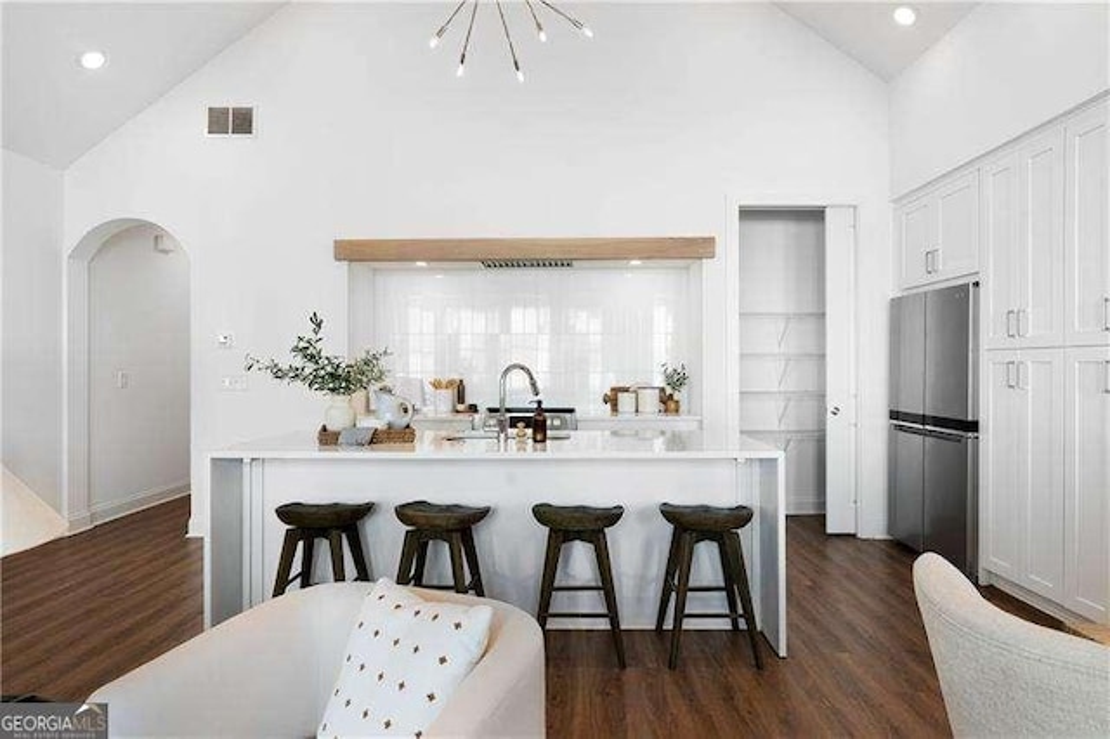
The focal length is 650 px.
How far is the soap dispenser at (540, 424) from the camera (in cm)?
318.0
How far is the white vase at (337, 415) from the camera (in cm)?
318.6
